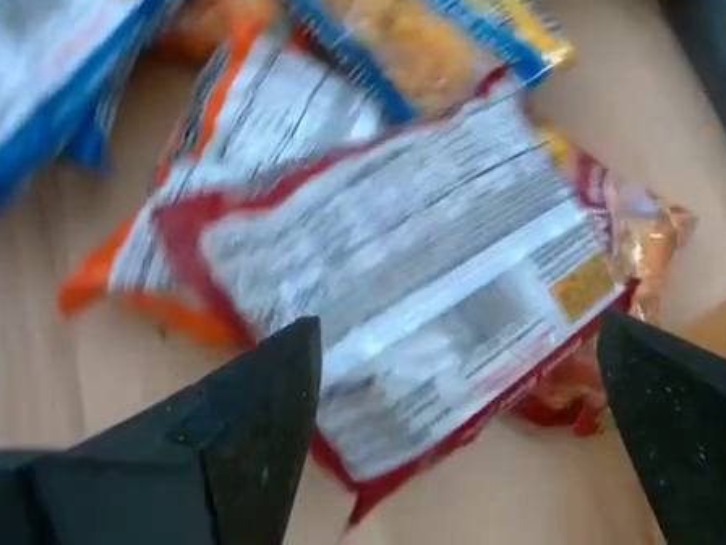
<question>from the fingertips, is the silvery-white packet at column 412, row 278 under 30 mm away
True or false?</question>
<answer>False.</answer>
